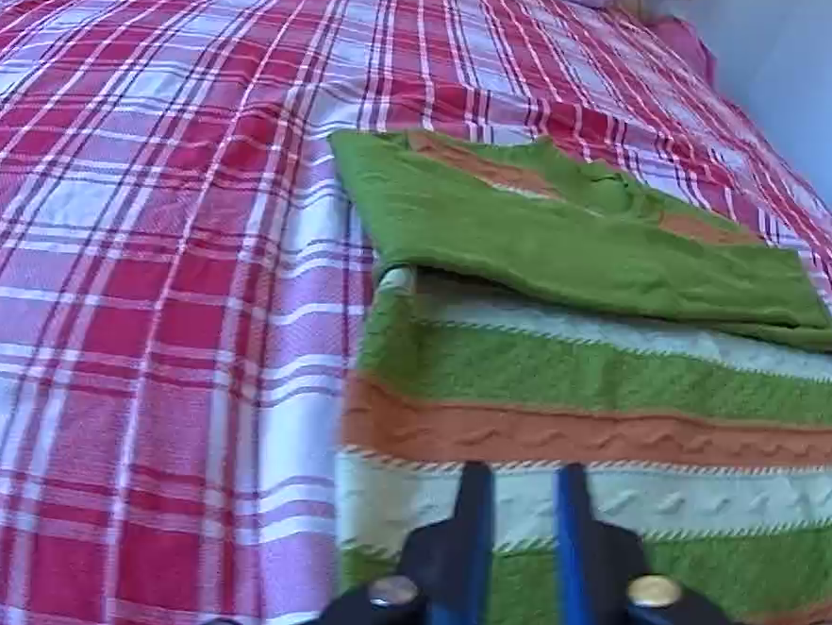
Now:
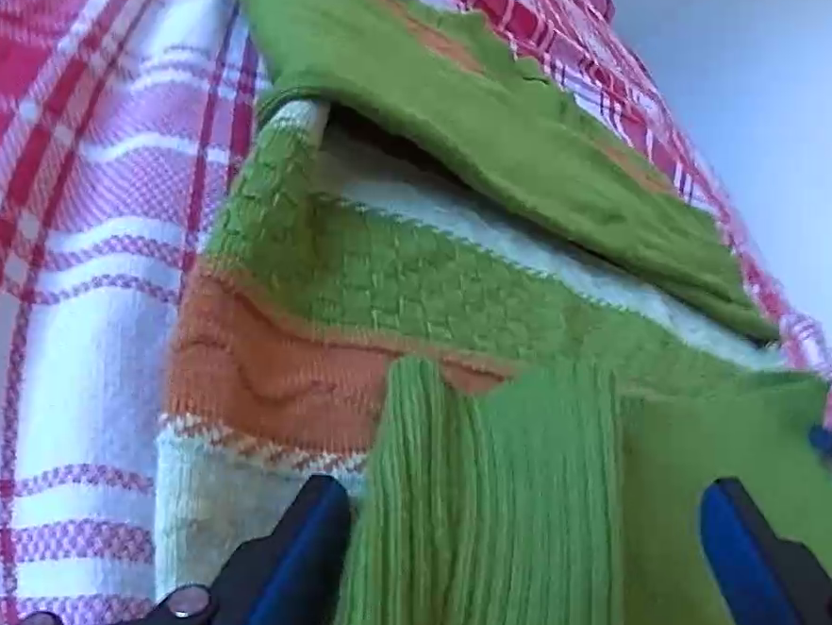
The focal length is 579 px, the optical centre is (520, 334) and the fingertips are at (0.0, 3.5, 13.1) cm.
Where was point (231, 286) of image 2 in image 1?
[369, 382]
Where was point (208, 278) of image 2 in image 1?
[355, 379]
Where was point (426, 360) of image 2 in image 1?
[491, 409]
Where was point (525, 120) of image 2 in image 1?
[583, 225]
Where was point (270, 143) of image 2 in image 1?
[381, 300]
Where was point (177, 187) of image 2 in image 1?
[333, 333]
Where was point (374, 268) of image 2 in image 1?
[457, 362]
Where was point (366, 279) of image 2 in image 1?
[452, 369]
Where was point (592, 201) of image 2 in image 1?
[634, 278]
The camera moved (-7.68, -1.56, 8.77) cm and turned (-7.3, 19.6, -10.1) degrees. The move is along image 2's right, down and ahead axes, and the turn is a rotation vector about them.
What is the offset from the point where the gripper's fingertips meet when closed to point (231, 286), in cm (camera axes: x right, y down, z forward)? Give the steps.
Same point in image 1: (369, 382)
Lens distortion: too large to triangulate
Depth ~ 11.4 cm
Right of the camera ~ -6.3 cm
Down from the camera ~ -1.0 cm
Offset = (right, down, depth) - fingertips = (-6.3, -1.0, 11.4) - (0.0, 3.5, 13.1) = (-6.3, -4.5, -1.7) cm
Between the fingers? no
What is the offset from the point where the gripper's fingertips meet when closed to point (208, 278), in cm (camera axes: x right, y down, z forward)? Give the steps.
Same point in image 1: (355, 379)
Lens distortion: too large to triangulate
Depth ~ 11.1 cm
Right of the camera ~ -6.7 cm
Down from the camera ~ -1.2 cm
Offset = (right, down, depth) - fingertips = (-6.7, -1.2, 11.1) - (0.0, 3.5, 13.1) = (-6.7, -4.7, -2.0) cm
Between the fingers? no
